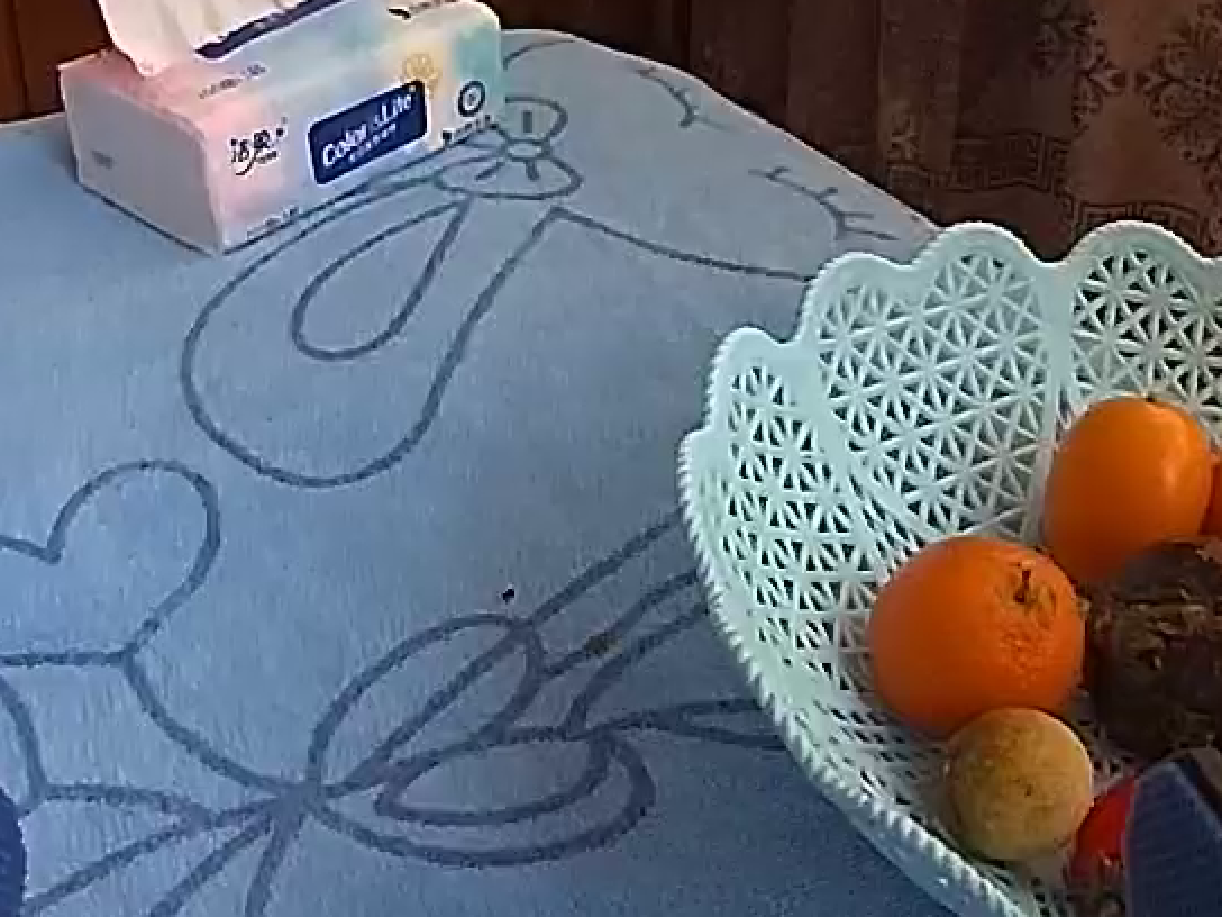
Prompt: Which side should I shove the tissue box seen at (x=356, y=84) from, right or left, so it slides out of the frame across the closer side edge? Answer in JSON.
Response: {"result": "right"}

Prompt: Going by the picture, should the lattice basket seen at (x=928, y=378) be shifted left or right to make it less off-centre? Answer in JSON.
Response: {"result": "left"}

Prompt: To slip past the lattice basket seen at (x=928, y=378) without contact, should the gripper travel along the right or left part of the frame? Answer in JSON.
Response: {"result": "left"}

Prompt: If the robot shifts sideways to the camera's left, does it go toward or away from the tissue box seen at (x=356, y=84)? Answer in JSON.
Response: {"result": "toward"}

